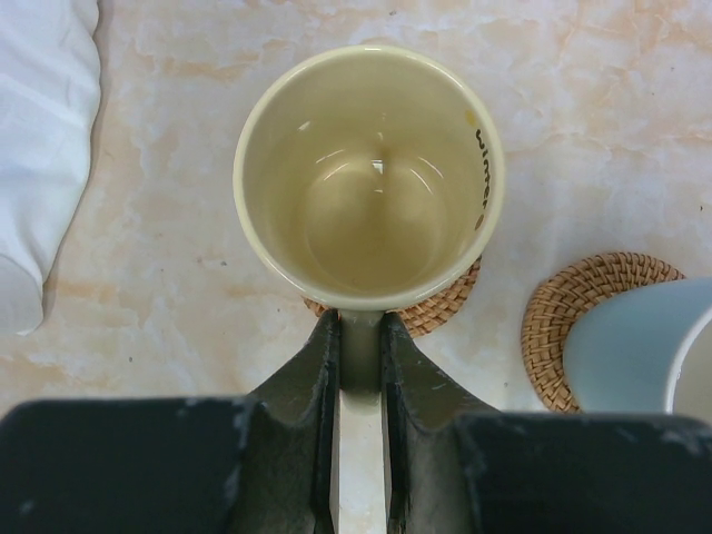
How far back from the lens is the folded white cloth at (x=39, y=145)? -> approximately 9.6 inches
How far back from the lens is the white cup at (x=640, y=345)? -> approximately 5.6 inches
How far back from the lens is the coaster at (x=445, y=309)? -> approximately 9.1 inches
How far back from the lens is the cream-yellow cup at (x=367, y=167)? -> approximately 6.4 inches
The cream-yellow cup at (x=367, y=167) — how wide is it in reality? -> approximately 2.8 inches
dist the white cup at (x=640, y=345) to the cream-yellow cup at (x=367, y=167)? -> approximately 4.4 inches
